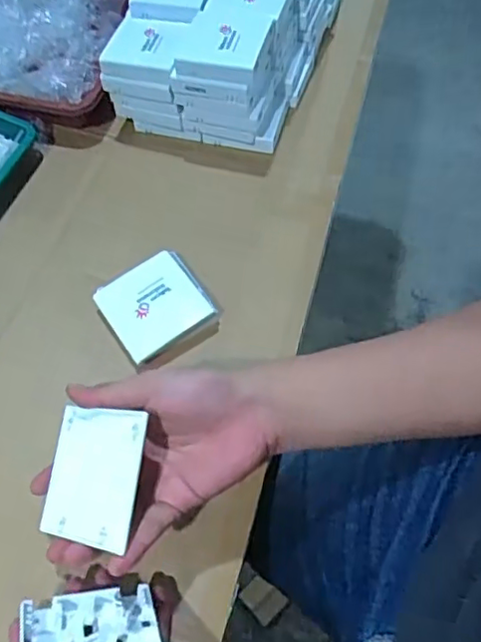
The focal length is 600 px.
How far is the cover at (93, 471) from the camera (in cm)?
40.9
